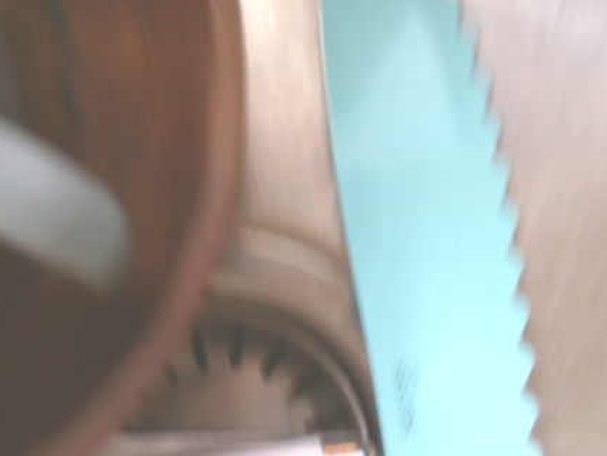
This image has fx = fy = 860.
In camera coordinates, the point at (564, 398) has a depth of 9.6in.
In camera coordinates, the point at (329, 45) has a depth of 9.3in.
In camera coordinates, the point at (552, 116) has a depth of 9.6in.
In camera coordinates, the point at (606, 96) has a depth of 9.7in.
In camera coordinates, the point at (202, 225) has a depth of 7.3in.
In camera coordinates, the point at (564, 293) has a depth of 9.6in.
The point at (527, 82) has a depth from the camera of 9.6in.
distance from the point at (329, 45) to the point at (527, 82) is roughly 2.2in
